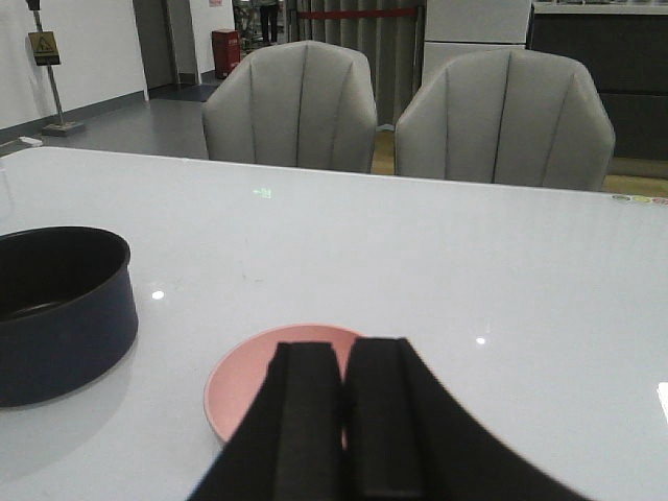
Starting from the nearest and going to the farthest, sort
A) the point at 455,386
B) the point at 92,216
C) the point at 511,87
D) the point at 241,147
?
the point at 455,386 < the point at 92,216 < the point at 511,87 < the point at 241,147

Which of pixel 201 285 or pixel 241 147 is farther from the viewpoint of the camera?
pixel 241 147

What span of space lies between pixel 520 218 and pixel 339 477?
27.68 inches

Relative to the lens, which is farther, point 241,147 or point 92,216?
point 241,147

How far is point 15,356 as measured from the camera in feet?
1.269

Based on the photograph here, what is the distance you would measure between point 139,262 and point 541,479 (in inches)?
24.53

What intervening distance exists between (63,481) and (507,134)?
1.110 meters

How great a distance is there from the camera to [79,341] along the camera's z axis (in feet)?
1.350

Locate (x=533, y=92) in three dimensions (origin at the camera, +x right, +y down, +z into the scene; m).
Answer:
(0.441, -0.332, 1.161)

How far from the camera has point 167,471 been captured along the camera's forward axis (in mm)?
360

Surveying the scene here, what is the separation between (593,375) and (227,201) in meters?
0.566

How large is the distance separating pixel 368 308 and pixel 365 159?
0.758 meters

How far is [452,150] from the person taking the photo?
122.9 cm

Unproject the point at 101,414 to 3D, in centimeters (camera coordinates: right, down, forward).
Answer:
(-18.7, 13.8, 40.7)

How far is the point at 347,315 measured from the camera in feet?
1.722

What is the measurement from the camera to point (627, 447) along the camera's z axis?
0.372 metres

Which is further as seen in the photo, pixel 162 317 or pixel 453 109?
pixel 453 109

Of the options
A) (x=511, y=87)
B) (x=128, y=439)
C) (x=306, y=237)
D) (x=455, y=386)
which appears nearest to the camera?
(x=128, y=439)

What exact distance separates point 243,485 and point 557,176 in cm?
119.6

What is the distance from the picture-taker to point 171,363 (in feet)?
1.507

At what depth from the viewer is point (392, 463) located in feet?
0.274

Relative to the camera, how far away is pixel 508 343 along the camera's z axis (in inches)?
18.91

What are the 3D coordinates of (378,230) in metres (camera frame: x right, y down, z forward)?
(0.055, -0.013, 0.704)
